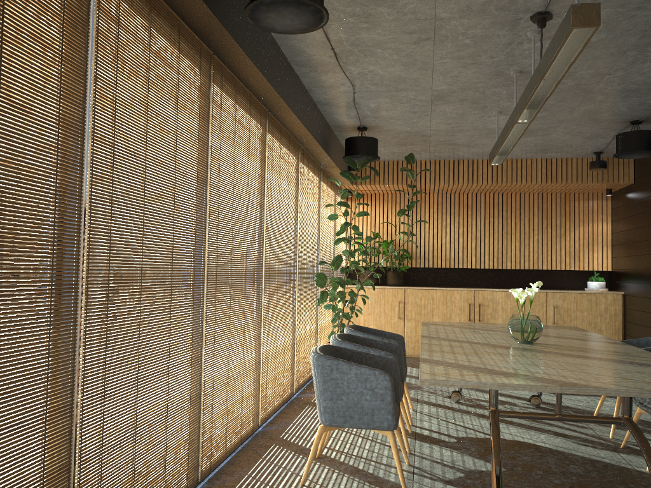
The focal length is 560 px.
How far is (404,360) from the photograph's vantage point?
6.25 m

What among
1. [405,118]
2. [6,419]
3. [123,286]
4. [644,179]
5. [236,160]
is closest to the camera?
[6,419]

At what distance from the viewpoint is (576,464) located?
179 inches

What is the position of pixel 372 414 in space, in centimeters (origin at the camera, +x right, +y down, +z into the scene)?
(33, 119, 394)

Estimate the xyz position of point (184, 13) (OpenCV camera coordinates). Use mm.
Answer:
(-855, -1400, 3424)

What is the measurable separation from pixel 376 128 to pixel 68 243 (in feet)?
19.1

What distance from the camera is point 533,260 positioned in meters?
10.5

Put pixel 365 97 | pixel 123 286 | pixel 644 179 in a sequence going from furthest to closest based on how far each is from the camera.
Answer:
1. pixel 644 179
2. pixel 365 97
3. pixel 123 286

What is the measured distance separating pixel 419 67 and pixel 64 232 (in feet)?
13.0

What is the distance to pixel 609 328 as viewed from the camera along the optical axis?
380 inches

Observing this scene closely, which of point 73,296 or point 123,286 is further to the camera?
point 123,286

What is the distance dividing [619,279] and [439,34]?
708 centimetres

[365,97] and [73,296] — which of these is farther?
[365,97]

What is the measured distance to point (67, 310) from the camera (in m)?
2.44

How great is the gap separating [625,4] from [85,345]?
4.21 metres

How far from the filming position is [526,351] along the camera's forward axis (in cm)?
438

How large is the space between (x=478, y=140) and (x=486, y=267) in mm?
3137

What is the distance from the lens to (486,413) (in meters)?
6.16

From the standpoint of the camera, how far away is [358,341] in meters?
5.44

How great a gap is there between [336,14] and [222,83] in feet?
3.36

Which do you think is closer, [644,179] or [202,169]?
[202,169]

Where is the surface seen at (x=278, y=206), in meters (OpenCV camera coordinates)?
(-0.49, -0.39, 5.95)

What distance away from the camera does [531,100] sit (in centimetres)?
439
